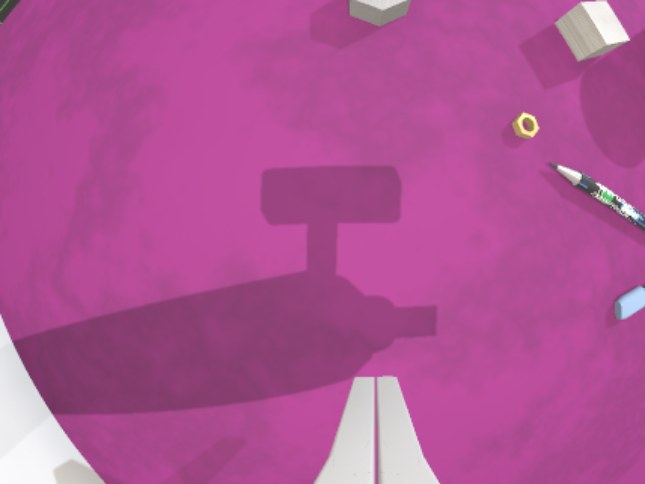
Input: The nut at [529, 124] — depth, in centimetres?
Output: 14.7 cm
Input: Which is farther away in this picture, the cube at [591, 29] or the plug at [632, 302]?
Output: The plug
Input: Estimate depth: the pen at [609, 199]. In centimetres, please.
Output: 13.8 cm
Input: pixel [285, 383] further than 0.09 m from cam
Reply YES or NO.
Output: YES
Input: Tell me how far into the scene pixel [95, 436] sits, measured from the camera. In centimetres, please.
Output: 18.9 cm
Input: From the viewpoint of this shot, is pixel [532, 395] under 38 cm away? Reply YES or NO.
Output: YES
